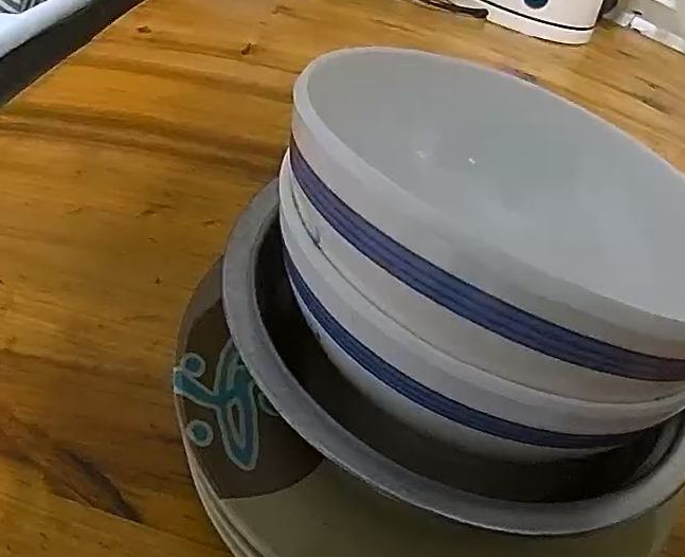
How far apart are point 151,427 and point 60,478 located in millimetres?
32

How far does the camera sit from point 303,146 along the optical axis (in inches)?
4.49

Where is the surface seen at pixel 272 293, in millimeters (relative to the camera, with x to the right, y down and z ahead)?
(-15, 3, 142)

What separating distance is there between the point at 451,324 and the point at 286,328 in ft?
0.15

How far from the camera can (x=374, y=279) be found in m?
0.11

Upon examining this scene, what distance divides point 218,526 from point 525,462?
7.2cm

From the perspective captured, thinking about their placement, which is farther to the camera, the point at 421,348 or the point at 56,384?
the point at 56,384

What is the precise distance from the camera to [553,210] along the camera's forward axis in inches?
6.27

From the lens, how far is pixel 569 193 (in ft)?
0.53

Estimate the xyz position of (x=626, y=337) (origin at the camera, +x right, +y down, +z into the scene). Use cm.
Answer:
(4.4, 0.8, 9.4)

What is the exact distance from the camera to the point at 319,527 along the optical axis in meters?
0.14

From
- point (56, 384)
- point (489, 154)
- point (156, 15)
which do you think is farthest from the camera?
point (156, 15)

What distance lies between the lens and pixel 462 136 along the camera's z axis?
0.538 feet

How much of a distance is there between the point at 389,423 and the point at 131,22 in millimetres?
373

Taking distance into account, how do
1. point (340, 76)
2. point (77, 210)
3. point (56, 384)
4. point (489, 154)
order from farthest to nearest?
point (77, 210) → point (56, 384) → point (489, 154) → point (340, 76)

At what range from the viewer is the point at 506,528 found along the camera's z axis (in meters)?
0.11

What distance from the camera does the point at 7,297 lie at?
0.21m

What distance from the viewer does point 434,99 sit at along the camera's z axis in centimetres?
16.4

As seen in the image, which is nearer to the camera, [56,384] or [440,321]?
[440,321]

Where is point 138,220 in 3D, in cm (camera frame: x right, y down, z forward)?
(-8.1, -2.5, 25.1)

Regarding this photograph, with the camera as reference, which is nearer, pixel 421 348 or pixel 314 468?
pixel 421 348

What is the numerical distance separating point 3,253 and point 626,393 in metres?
0.22

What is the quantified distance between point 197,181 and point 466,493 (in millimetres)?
200
